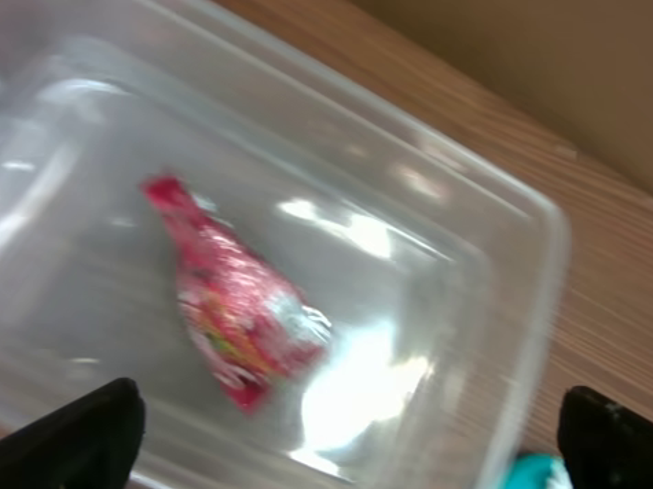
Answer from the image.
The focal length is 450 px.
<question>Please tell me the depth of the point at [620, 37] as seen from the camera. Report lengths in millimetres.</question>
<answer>Looking through the camera, the point at [620, 37] is about 264 millimetres away.</answer>
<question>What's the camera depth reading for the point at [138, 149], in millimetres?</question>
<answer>Relative to the camera, the point at [138, 149] sits at a depth of 289 millimetres.</answer>
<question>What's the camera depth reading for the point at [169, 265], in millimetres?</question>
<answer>Relative to the camera, the point at [169, 265] sits at a depth of 276 millimetres.</answer>
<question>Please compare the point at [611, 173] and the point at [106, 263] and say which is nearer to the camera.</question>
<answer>Checking the point at [611, 173] against the point at [106, 263], the one with less depth is the point at [106, 263].</answer>
